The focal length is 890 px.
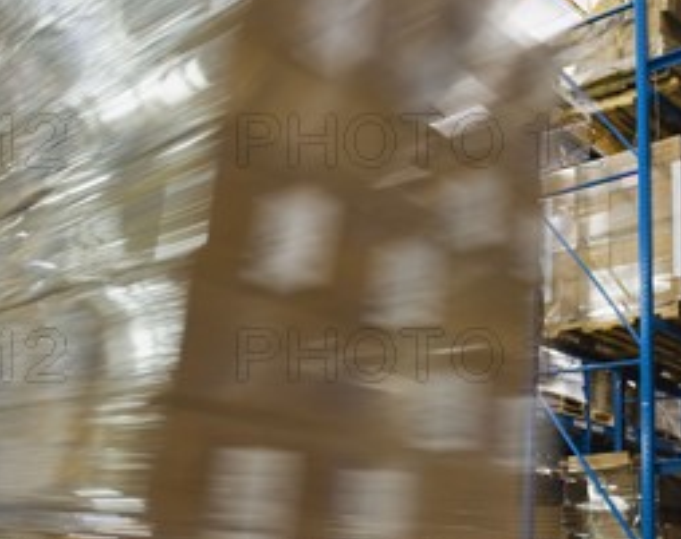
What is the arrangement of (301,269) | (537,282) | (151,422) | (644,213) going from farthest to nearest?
1. (644,213)
2. (537,282)
3. (301,269)
4. (151,422)

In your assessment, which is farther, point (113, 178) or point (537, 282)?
point (537, 282)

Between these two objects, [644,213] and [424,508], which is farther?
[644,213]

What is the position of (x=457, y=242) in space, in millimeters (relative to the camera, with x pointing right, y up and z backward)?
(258, 58, -1920)

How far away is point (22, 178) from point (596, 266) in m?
3.76

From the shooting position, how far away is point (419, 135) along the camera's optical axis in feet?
6.14

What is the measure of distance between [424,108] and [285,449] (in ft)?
2.62

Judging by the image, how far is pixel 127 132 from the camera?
165 centimetres

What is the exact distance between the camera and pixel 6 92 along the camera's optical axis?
210cm

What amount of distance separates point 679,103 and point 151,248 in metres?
4.76

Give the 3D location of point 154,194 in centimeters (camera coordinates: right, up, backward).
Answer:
(-29, 12, -152)

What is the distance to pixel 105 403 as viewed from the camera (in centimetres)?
143

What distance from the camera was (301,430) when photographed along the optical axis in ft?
5.06

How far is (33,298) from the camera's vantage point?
169 cm

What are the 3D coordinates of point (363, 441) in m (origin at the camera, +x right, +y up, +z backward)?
(0.05, -0.32, -1.64)

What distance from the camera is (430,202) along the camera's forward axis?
1.87 m

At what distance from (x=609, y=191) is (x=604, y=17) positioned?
1.28 meters

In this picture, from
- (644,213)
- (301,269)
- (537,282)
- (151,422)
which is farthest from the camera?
(644,213)

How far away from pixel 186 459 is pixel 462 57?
1.13 meters

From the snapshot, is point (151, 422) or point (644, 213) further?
point (644, 213)

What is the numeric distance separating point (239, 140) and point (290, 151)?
119mm

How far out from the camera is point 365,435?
164 centimetres

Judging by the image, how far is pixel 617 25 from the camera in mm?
5500
